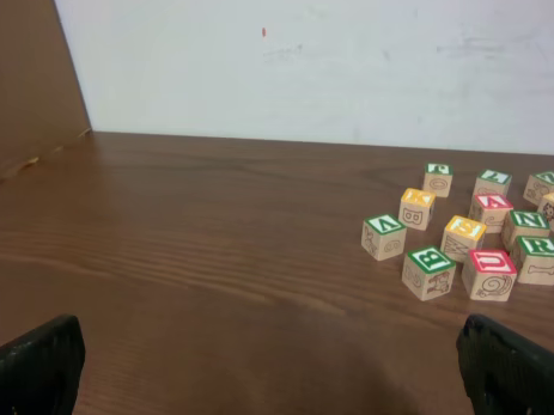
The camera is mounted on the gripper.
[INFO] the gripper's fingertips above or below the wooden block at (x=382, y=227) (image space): Below.
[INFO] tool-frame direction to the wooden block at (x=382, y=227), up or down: Down.
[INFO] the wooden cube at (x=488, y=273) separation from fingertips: 27.7 centimetres.
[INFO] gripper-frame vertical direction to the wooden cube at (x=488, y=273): Down.
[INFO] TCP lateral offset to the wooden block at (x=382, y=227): 10.8 centimetres to the right.
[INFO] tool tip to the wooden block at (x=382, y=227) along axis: 24.6 centimetres.
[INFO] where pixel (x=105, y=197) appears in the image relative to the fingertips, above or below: Above.
